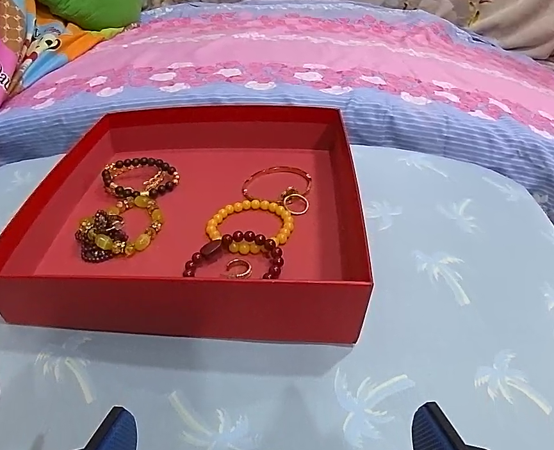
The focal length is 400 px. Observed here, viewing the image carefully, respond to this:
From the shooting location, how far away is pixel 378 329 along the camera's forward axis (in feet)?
0.744

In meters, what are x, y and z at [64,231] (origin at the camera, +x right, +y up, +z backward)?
(-0.179, 0.002, -0.304)

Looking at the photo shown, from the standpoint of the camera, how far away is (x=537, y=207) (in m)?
0.353

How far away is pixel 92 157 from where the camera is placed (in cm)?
36.2

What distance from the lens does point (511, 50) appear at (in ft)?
3.172

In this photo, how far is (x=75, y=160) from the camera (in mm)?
329

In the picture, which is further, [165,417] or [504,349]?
[504,349]

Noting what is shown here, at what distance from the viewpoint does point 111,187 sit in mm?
332

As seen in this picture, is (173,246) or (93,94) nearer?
(173,246)

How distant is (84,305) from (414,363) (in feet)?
0.636

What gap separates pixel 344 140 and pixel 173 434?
0.257 m

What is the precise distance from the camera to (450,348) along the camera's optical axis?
0.216 meters

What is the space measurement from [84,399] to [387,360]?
0.571ft

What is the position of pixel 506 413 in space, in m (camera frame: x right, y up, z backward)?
(0.132, -0.100, -0.179)

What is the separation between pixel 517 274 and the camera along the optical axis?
0.879ft

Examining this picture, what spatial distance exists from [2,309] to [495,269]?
357 mm

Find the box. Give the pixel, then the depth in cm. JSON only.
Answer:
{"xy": [177, 302], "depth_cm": 20.0}

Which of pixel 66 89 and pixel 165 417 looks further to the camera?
pixel 66 89
